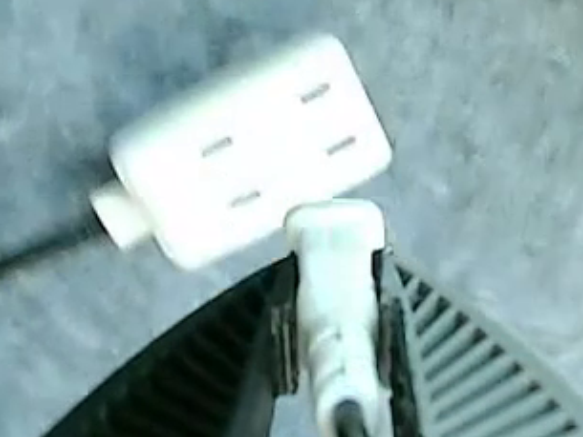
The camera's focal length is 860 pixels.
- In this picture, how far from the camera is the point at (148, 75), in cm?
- Estimated at 17.7cm.
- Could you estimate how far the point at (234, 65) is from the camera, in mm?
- Depth: 181mm.
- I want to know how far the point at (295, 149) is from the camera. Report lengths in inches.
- Close to 6.4in.
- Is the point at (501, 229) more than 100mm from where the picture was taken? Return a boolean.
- True
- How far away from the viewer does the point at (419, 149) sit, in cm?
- Its depth is about 20.0cm.
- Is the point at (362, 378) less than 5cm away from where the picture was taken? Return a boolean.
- False
